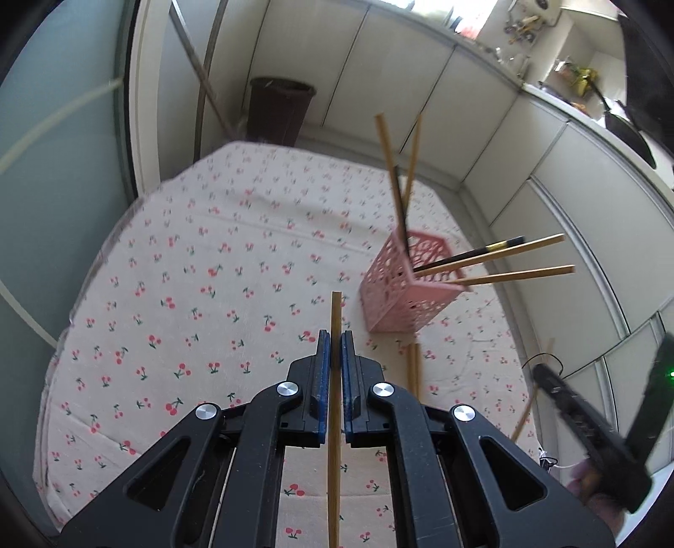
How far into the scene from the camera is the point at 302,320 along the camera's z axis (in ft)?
0.90

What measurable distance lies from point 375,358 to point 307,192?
10.87 inches

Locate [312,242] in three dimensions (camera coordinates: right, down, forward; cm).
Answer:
(-3.3, -4.5, 34.9)

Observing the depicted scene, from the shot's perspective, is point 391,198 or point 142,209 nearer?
point 142,209

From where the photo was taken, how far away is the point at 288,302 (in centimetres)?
28.1

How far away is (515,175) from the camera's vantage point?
87.3 cm

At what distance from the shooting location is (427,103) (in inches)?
37.18

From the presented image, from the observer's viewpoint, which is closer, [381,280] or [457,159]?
[381,280]

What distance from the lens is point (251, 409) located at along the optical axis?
6.4cm

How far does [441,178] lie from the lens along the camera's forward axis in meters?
1.27

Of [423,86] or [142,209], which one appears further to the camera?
[423,86]

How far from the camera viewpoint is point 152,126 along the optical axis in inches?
10.95

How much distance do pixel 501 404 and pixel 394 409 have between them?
336mm

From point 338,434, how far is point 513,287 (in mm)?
1019

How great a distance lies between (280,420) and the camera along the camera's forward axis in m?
0.07

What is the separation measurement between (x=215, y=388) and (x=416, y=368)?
0.703 ft

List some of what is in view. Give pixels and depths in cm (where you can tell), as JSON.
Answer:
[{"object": "glass door", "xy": [55, 190]}, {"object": "wooden chopstick", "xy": [336, 312]}, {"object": "pink perforated holder", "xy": [400, 291], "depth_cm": 23.3}, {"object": "cherry-print tablecloth", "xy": [202, 295], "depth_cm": 25.1}, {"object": "dark bin", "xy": [280, 110], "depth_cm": 77.1}]

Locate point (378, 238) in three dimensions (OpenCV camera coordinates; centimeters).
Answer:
(6.3, -5.7, 39.3)
